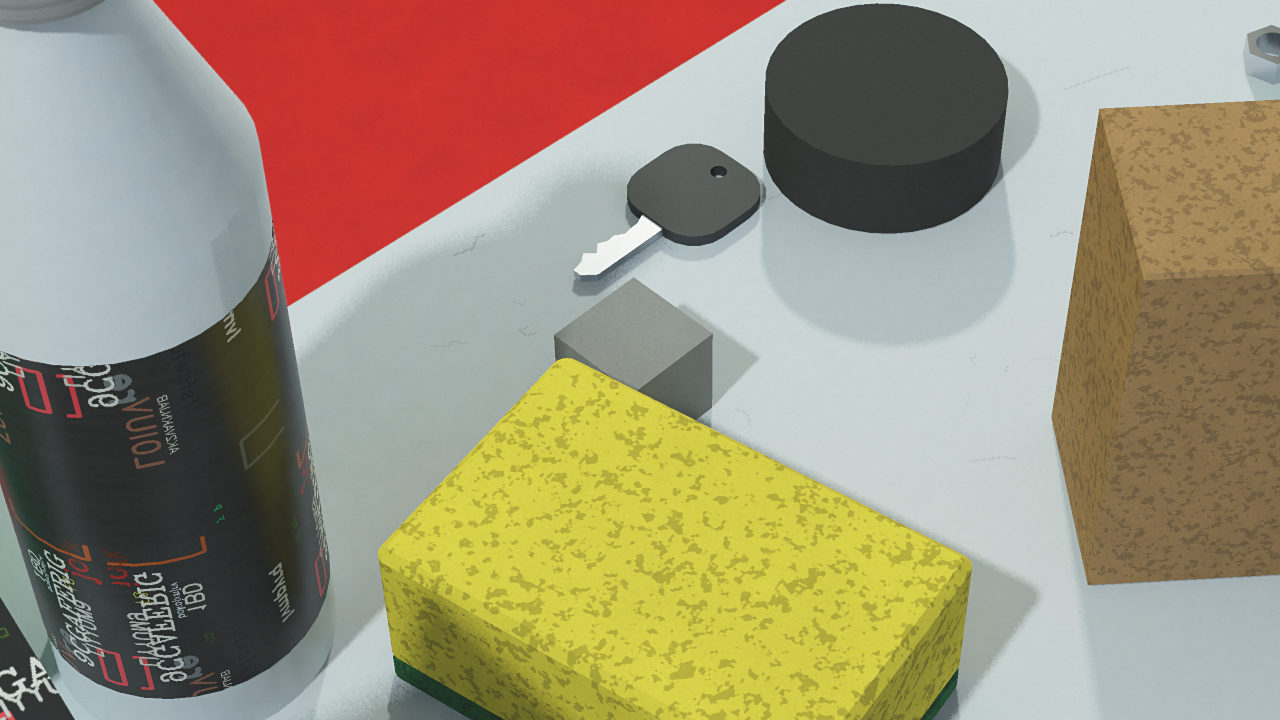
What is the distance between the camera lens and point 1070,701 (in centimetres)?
51.5

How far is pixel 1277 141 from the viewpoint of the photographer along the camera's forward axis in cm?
48.9

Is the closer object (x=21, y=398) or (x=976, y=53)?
(x=21, y=398)

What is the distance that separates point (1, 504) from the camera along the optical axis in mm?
553

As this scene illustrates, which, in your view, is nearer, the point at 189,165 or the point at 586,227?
the point at 189,165

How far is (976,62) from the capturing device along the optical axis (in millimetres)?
611

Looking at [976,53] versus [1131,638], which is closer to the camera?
[1131,638]

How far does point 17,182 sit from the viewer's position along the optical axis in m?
0.41

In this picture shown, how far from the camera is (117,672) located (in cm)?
49.7

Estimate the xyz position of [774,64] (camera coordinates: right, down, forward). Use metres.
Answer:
(0.032, -0.070, 0.611)

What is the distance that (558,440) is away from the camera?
510 mm

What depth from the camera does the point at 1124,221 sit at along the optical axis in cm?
48.0

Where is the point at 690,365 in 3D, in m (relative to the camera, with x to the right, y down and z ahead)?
(0.011, 0.001, 0.551)

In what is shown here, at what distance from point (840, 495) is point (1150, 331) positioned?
0.221 feet

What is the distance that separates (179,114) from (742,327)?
197 millimetres

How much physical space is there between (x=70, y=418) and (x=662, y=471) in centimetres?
12.0

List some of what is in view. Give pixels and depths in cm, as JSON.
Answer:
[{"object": "sponge", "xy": [661, 577], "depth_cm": 48.7}]

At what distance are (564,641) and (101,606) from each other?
0.09 meters
